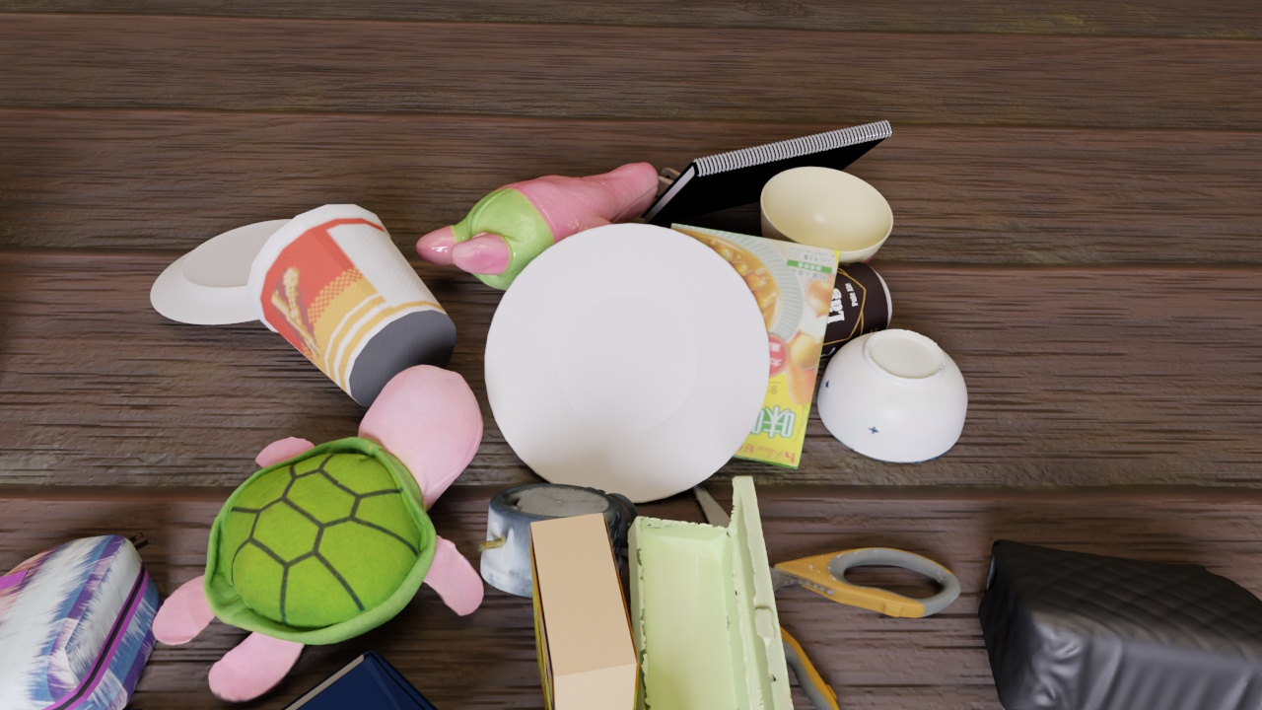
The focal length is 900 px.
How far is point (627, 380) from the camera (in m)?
0.66
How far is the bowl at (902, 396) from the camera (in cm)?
69.8
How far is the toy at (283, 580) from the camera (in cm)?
57.0
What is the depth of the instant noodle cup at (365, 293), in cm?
70.5
